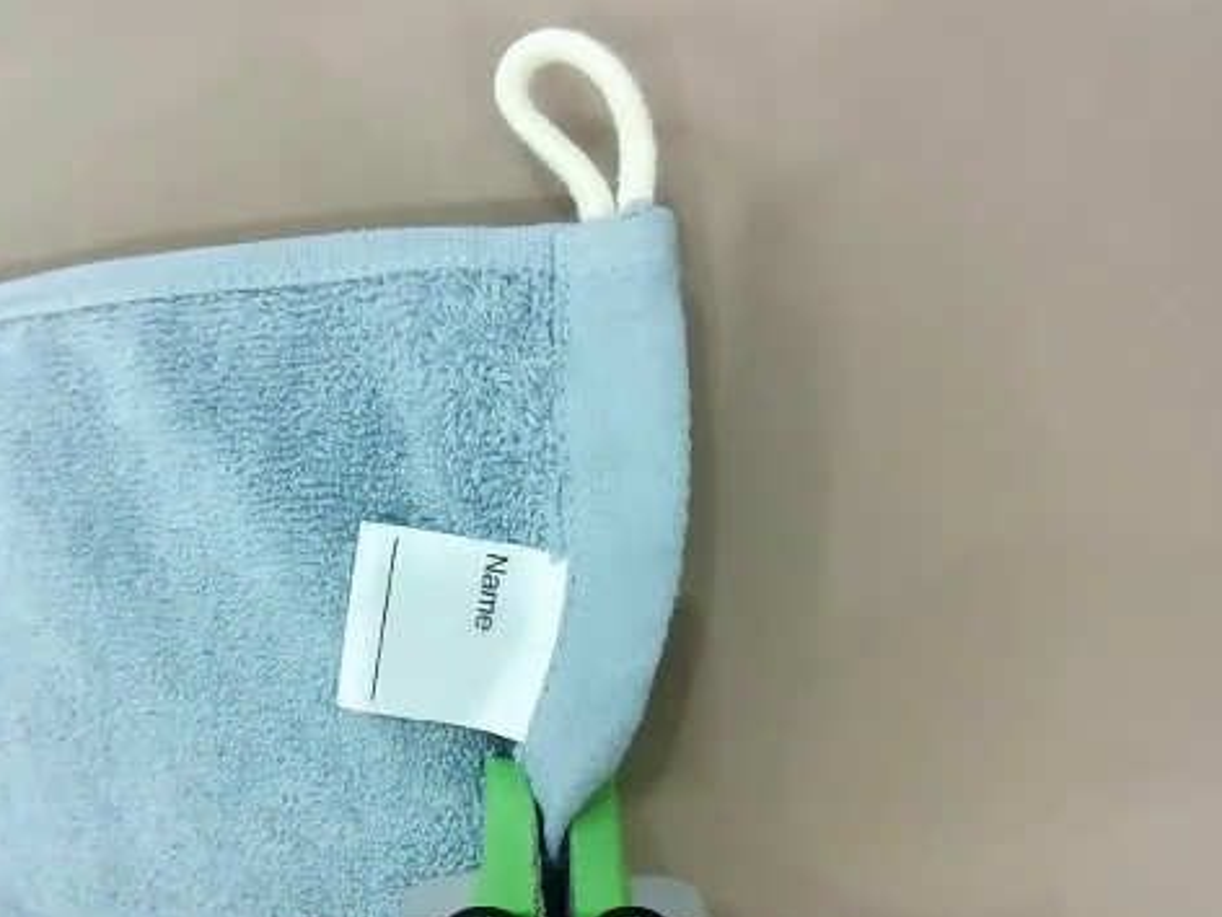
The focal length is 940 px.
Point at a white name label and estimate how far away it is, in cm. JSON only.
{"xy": [451, 625], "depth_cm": 14.0}
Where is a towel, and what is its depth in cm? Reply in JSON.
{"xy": [37, 765], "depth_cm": 18.0}
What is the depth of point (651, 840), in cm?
16.0
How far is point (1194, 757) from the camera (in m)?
0.137
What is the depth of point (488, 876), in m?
0.115
